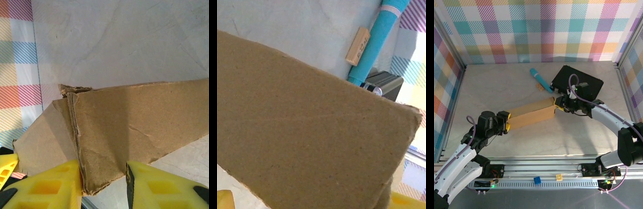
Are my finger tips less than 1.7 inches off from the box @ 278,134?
yes
